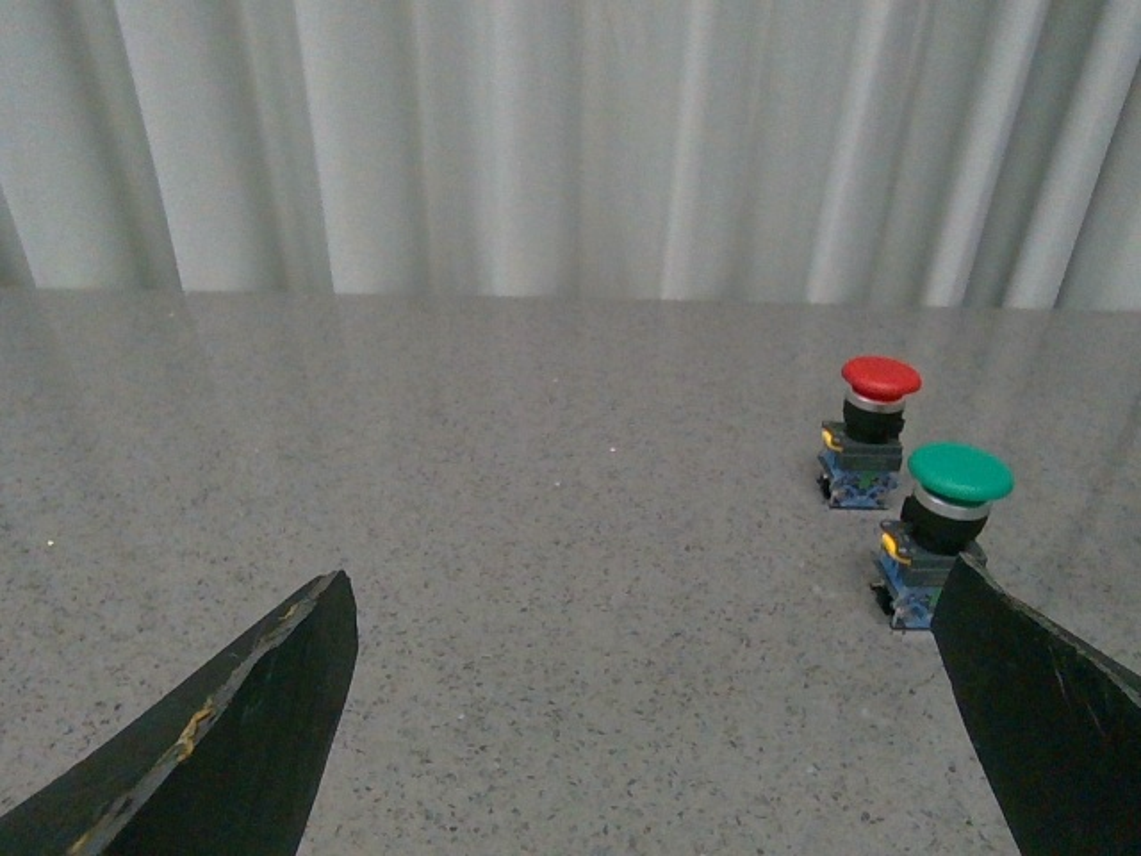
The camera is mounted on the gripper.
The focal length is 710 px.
Query: The green-capped button: how wide? Measure in centimeters. Reply in plain English.
Result: The green-capped button: about 4 cm.
